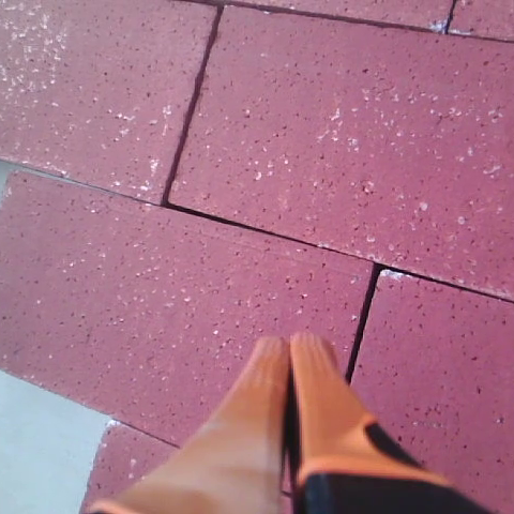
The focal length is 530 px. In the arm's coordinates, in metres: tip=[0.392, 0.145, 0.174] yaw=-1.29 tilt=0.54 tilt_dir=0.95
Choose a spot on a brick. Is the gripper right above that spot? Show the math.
Brick: at (464, 161)
Going straight down, the gripper lands at: (391, 320)
Error right in the picture ≈ 0.033 m
Error up in the picture ≈ 0.077 m
Picture right, in the arm's axes = (cos(yaw), sin(yaw)) = (cos(-1.29), sin(-1.29)) = (0.277, -0.961)
Picture up, in the arm's axes = (-sin(yaw), cos(yaw)) = (0.961, 0.277)
Move = error right × picture right + error up × picture up = 0.033 × (0.277, -0.961) + 0.077 × (0.961, 0.277) = (0.083, -0.010) m
New position = tip + move = (0.392, 0.145) + (0.083, -0.010) = (0.475, 0.135) m
Distance to move = √(0.083² + (-0.010)²) = 0.084 m
Lined up (within 0.02 m)? 0.084 ≥ 0.02, so no
